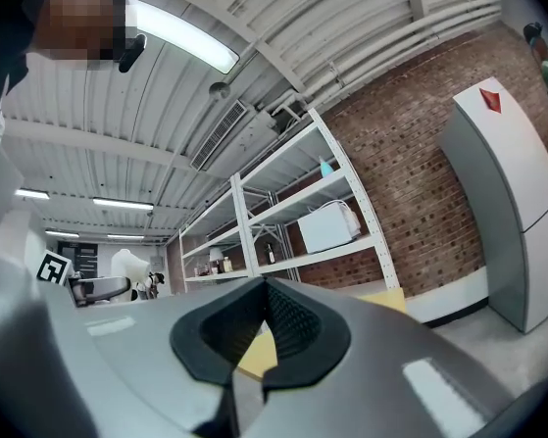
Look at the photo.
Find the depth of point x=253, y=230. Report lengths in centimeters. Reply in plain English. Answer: Relative to the camera, point x=253, y=230 sits at a depth of 151.5 centimeters.
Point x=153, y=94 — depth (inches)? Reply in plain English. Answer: Point x=153, y=94 is at a depth of 36.8 inches.
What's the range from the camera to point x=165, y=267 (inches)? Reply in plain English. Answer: Point x=165, y=267 lies at roughly 197.3 inches from the camera.
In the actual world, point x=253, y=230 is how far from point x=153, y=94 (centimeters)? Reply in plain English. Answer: Measured point to point, point x=253, y=230 and point x=153, y=94 are 182.5 centimeters apart.
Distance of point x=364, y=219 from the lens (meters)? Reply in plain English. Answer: In this image, the depth of point x=364, y=219 is roughly 1.246 meters.
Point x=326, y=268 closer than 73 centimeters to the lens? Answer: nope
